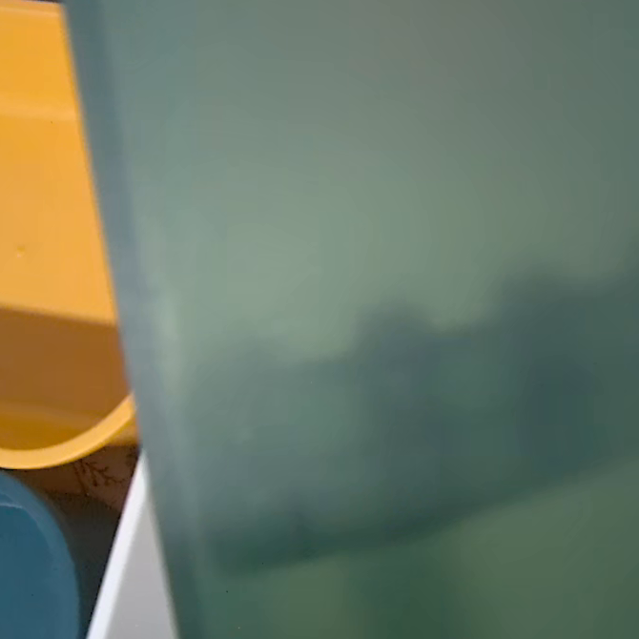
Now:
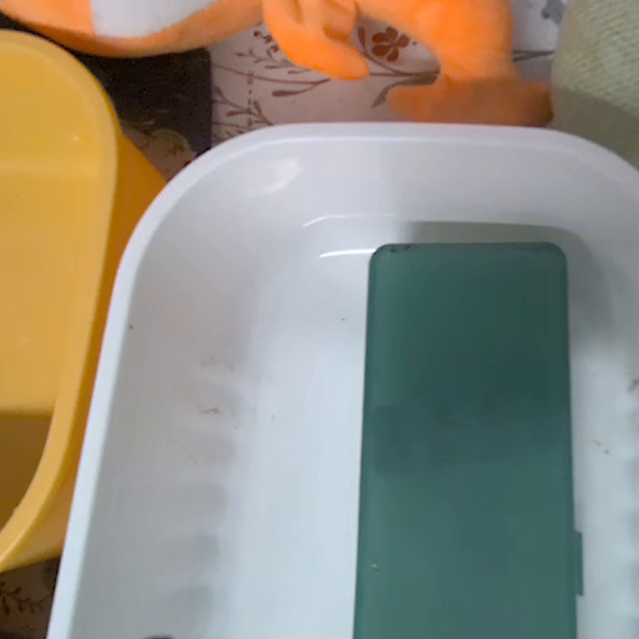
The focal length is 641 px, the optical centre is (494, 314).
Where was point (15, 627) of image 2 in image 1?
[101, 496]
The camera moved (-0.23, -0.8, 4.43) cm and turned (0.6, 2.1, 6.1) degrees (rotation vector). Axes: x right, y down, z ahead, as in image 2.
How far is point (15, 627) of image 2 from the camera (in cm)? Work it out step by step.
Same point in image 1: (101, 496)
Lens distortion: small, but non-square pixels can throw off triangulation
Depth ≈ 22.8 cm
